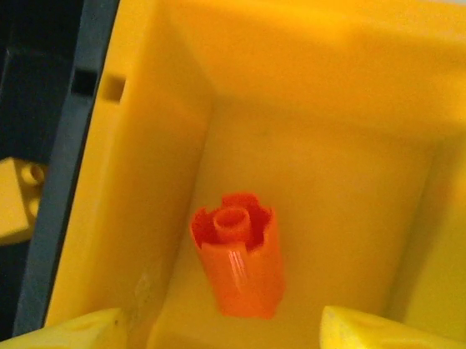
Operator: In this wrist-cam shot, is the yellow-orange bin at [314, 108] on the left or the right side of the fingers?
Robot: right
Operator: What is the Euclidean distance from the gripper fingertips to the small orange lego at [237, 262] in cm? No need to be exact.
Robot: 3 centimetres
Operator: depth from camera for the yellow-orange bin at [314, 108]
Answer in cm. No need to be exact.
Robot: 13 centimetres
